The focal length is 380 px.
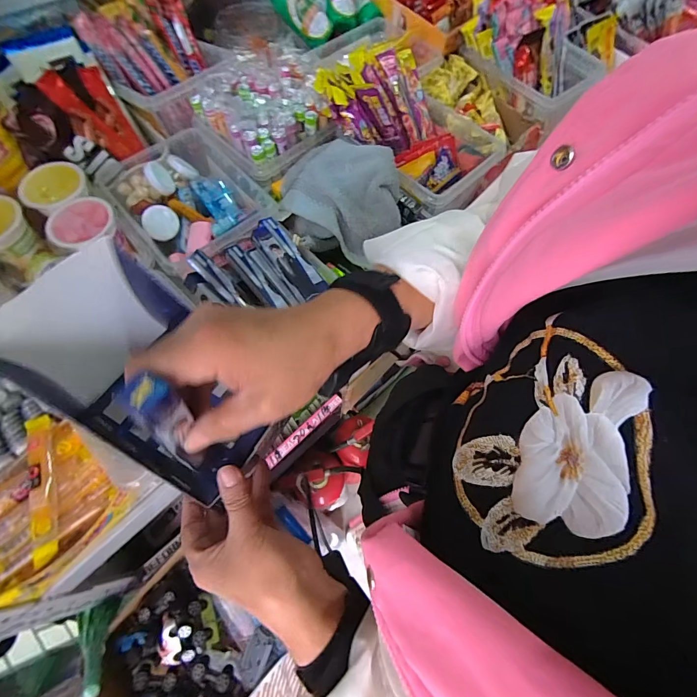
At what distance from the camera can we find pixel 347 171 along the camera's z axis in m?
0.466

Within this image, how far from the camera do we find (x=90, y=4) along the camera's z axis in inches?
26.48

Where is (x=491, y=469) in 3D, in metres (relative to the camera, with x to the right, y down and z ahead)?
(0.080, 0.068, 0.211)

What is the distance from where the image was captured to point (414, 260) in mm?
254

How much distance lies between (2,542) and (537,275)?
51.6cm

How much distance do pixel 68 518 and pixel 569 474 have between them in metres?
0.451

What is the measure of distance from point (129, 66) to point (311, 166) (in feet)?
1.113

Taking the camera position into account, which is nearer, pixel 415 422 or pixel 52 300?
pixel 52 300

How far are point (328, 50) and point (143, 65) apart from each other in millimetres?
294

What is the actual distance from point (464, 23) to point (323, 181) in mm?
419

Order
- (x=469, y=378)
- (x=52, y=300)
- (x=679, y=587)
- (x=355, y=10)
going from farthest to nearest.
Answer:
1. (x=355, y=10)
2. (x=469, y=378)
3. (x=52, y=300)
4. (x=679, y=587)

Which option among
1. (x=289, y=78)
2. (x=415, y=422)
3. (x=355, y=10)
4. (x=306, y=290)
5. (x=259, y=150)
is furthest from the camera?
(x=355, y=10)

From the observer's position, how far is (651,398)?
0.499 feet

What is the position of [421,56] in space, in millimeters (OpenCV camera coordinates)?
(128, -508, 656)

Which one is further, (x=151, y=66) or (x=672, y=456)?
(x=151, y=66)

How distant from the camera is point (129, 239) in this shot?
46.2cm

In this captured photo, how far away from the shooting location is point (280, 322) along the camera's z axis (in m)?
0.221

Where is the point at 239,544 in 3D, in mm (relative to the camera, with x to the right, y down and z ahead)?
(-75, 135, 259)

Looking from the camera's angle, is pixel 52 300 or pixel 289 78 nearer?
pixel 52 300

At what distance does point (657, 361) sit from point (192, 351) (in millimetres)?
207

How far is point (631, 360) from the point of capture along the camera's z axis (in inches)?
6.55

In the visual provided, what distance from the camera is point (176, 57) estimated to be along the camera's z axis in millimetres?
589

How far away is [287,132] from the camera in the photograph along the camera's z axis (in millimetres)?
510
